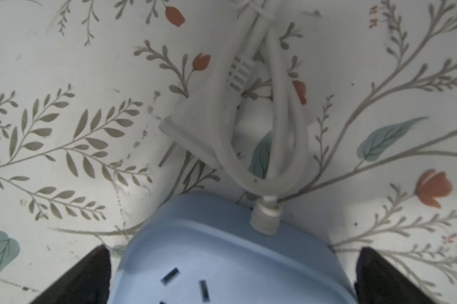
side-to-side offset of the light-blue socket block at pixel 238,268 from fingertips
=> right by 0.3 cm
